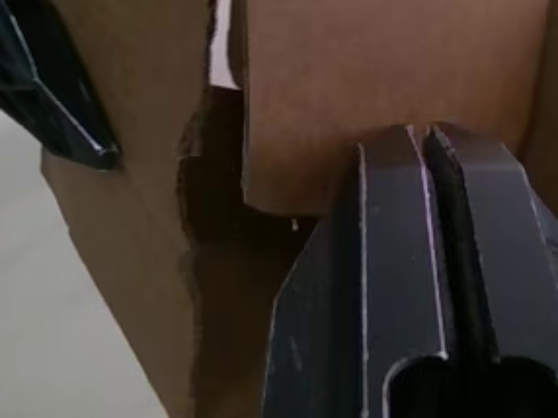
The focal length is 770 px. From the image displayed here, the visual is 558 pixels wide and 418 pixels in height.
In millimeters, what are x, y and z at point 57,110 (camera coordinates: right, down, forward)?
(-35, -16, 126)

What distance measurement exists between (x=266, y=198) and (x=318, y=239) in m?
0.017

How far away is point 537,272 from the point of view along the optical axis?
0.065 m

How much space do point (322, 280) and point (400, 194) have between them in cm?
1.3

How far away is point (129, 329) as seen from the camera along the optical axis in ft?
0.440

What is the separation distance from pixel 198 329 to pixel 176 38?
3.9cm

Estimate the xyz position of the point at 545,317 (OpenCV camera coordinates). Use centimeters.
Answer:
(2.2, 0.9, 6.2)

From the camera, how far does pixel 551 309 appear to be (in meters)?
0.063

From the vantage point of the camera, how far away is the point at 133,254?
0.127 m

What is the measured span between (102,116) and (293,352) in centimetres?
6.9

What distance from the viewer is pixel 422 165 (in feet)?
0.269

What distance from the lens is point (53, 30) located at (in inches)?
5.29

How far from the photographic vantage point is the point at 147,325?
0.125 meters

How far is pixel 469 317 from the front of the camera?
6.4 centimetres

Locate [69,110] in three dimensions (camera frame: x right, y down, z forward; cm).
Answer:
(-3.3, -1.6, 12.5)

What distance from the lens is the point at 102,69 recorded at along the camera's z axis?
0.120 meters
